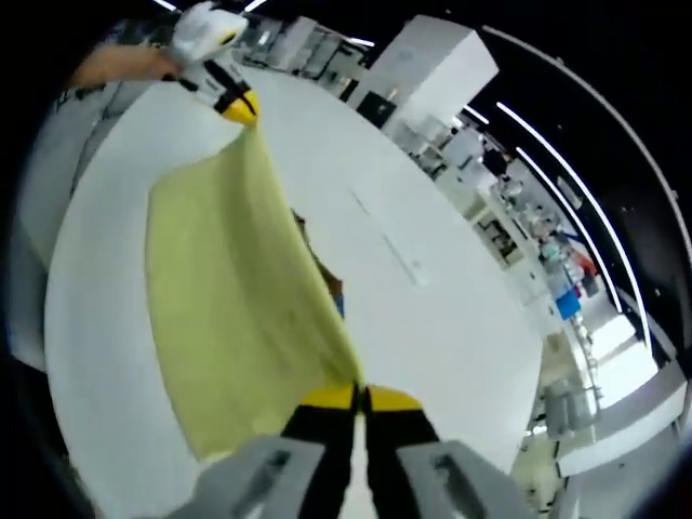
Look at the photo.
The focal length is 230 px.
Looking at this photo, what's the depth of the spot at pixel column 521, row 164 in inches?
Around 172.7 inches.

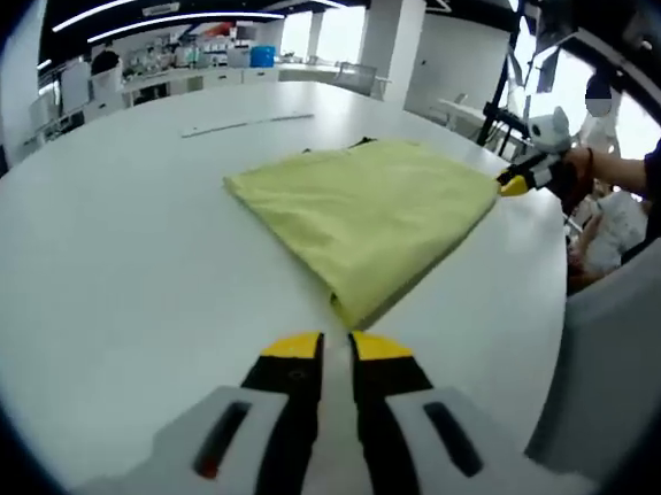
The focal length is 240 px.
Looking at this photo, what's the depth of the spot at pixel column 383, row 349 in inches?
Around 3.7 inches.

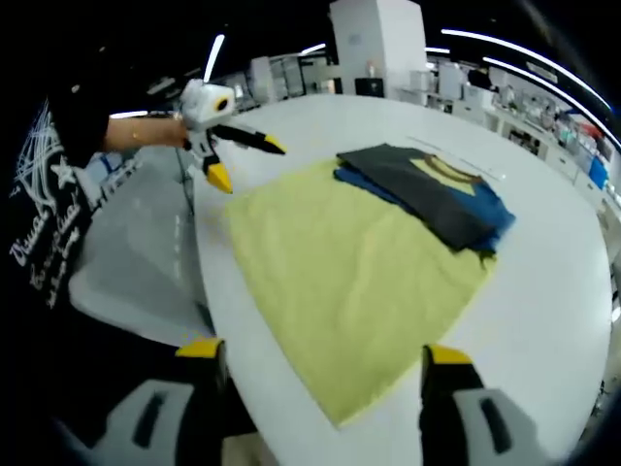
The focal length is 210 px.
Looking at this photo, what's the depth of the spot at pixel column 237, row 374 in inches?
Around 6.2 inches.

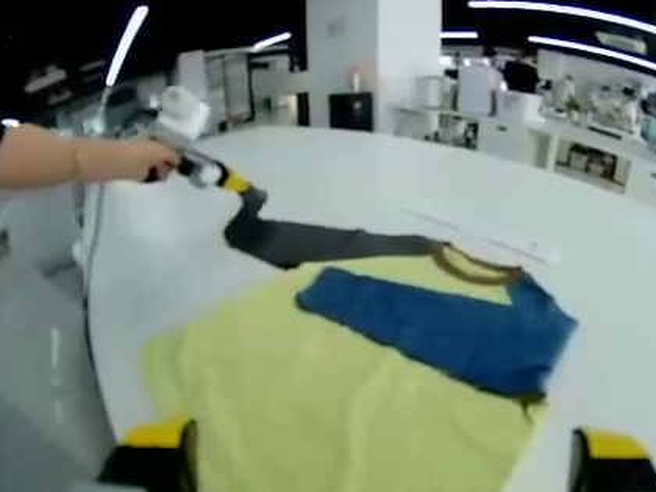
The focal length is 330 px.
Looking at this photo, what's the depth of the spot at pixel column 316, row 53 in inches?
Around 116.1 inches.

